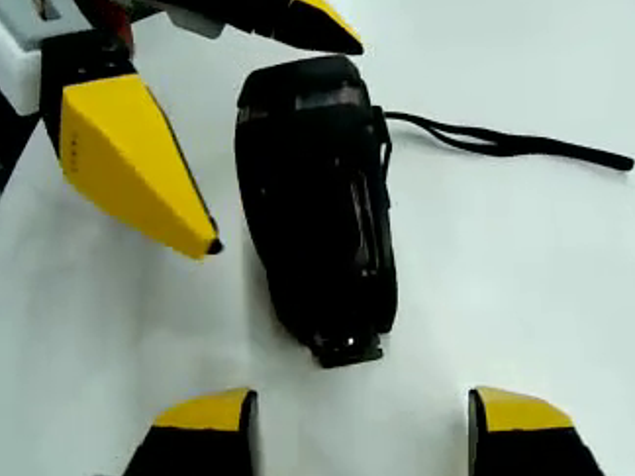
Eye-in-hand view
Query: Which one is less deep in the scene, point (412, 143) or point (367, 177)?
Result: Between point (412, 143) and point (367, 177), the one more in the foreground is point (367, 177).
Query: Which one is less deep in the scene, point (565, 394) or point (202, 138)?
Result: Between point (565, 394) and point (202, 138), the one more in the foreground is point (565, 394).
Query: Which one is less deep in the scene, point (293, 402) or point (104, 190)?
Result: Between point (293, 402) and point (104, 190), the one more in the foreground is point (104, 190).
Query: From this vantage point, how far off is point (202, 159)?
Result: The camera sees point (202, 159) at a depth of 24.0 centimetres.
